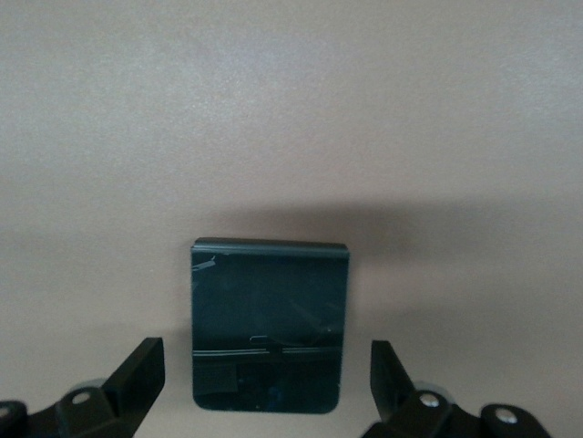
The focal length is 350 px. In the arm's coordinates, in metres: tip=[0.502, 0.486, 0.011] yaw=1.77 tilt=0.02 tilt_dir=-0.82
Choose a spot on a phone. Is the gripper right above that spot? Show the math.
Phone: at (271, 325)
Spot straight below the gripper: (270, 347)
Offset right in the picture ≈ 0.000 m
Offset up in the picture ≈ 0.010 m
Picture right, in the arm's axes = (cos(yaw), sin(yaw)) = (cos(1.77), sin(1.77)) = (-0.198, 0.980)
Picture up, in the arm's axes = (-sin(yaw), cos(yaw)) = (-0.980, -0.198)
Move = offset right × picture right + offset up × picture up = 0.000 × (-0.198, 0.980) + 0.010 × (-0.980, -0.198) = (-0.010, -0.002) m
New position = tip + move = (0.502, 0.486) + (-0.010, -0.002) = (0.492, 0.484) m
Distance to move = √((-0.010)² + (-0.002)²) = 0.010 m
Lined up (within 0.02 m)? 0.010 < 0.02, so yes
